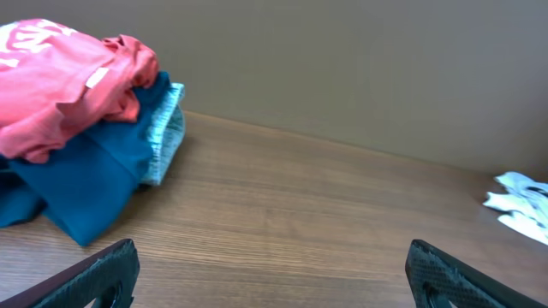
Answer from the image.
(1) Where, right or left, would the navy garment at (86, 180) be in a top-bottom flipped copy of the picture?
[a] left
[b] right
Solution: [a] left
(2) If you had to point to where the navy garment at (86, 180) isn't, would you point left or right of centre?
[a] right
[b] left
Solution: [a] right
